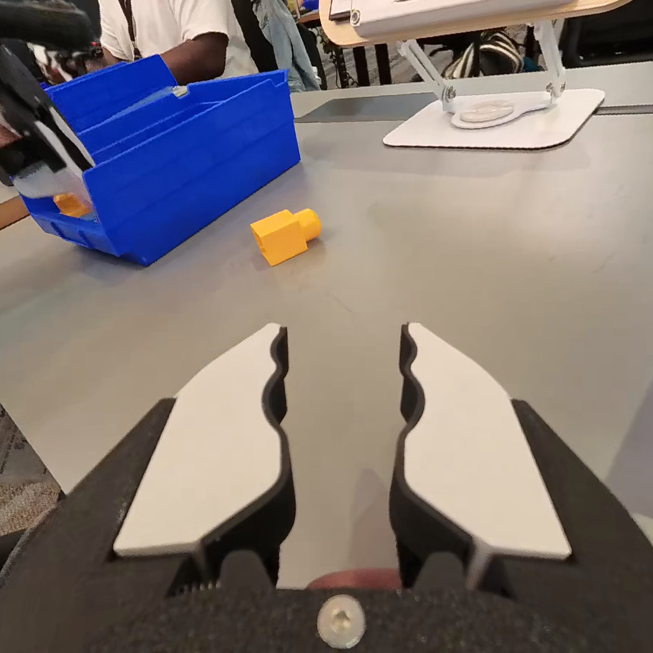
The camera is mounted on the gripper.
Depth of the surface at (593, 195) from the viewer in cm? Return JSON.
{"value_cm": 31.2}

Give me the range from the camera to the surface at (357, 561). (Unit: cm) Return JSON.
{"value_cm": 15.5}

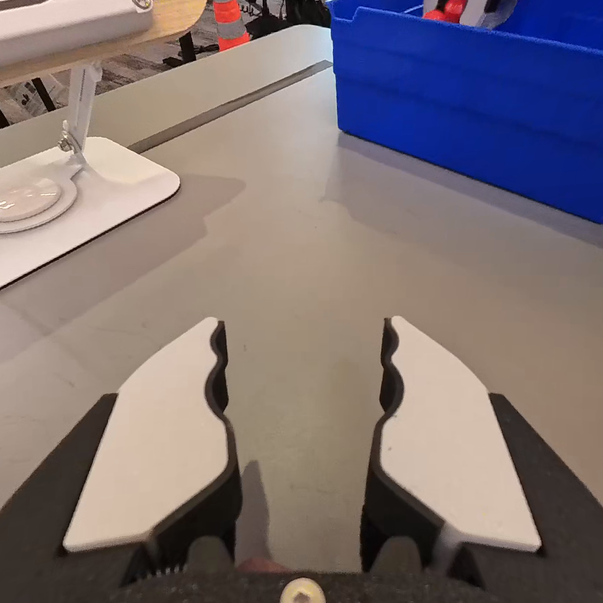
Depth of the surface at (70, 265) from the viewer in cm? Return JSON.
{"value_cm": 28.2}

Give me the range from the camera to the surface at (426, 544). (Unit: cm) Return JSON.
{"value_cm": 6.0}

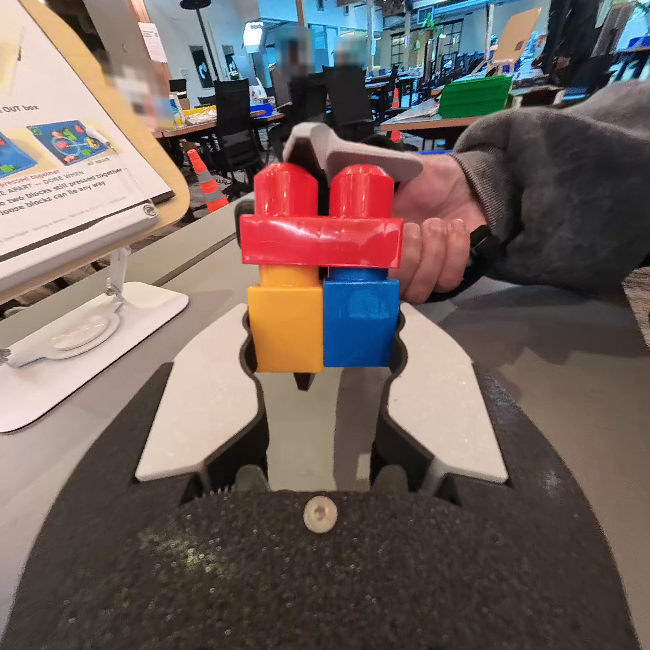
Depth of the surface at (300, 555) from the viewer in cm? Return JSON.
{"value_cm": 4.4}

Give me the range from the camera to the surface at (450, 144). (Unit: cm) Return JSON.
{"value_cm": 148.2}

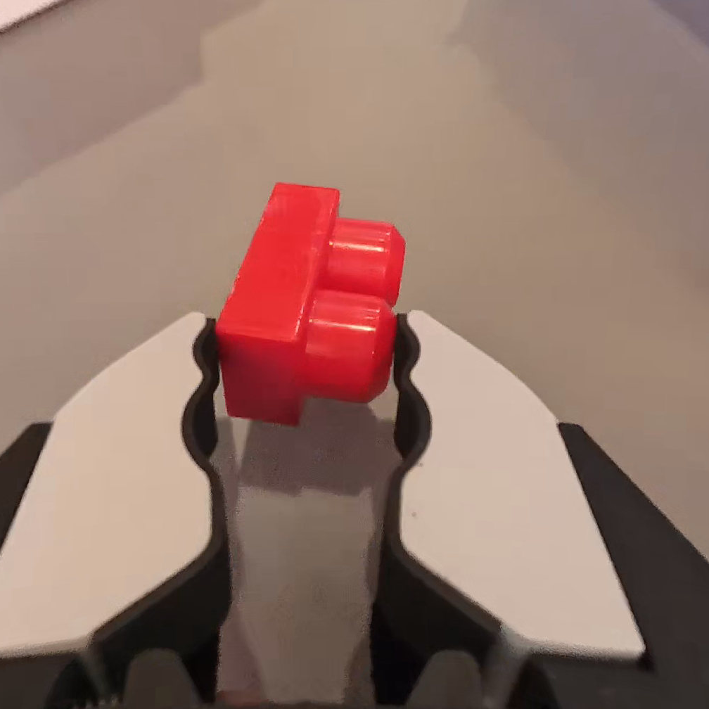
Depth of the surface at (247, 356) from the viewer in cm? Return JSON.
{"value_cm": 12.6}

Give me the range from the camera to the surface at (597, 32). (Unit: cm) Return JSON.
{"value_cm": 24.2}

